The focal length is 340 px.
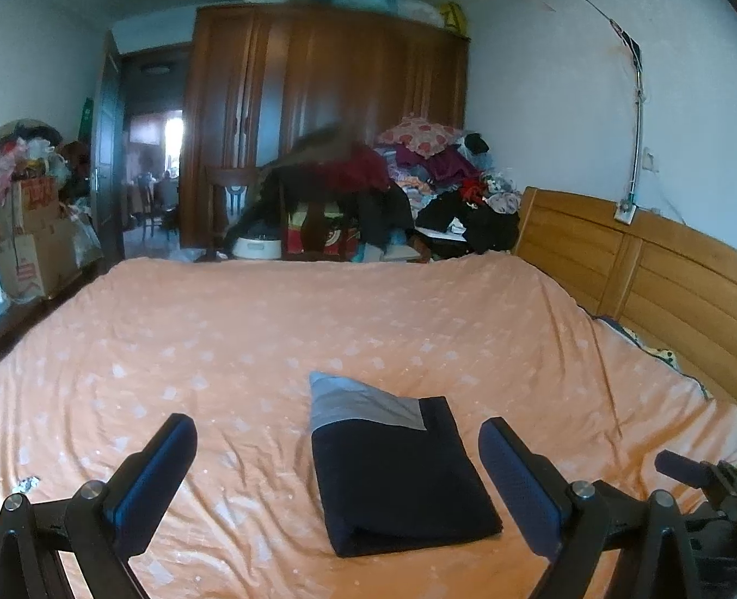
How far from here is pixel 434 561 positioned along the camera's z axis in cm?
26.8

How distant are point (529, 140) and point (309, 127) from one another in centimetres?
135.7

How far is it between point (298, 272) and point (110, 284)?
0.69 meters

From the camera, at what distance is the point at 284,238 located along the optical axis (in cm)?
180.6

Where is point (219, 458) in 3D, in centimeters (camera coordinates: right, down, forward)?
(-19.4, 20.9, 37.6)

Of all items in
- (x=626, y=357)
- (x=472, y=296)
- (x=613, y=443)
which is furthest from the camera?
(x=472, y=296)

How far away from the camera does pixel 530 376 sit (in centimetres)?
68.7

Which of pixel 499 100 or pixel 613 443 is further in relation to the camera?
pixel 499 100

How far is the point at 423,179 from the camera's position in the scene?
6.034 ft

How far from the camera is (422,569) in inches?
10.12

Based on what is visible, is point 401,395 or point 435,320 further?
point 435,320

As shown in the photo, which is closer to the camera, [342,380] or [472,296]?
[342,380]

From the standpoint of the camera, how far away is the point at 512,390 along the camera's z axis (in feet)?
2.09

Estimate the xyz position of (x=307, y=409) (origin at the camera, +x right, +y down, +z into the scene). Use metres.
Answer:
(-0.098, 0.179, 0.519)

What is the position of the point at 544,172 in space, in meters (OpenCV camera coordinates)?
(0.902, -0.650, 1.459)

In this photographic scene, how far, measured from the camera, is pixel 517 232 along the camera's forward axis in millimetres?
1624

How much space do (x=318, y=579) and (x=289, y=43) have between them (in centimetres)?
256.7

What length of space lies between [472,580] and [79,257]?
2259 millimetres

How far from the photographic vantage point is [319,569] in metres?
0.25

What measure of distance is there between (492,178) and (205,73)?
6.426ft

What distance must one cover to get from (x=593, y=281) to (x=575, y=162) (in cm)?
56.7

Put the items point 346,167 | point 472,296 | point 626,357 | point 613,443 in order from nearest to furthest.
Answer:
point 613,443, point 626,357, point 472,296, point 346,167

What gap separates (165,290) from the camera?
90.9cm
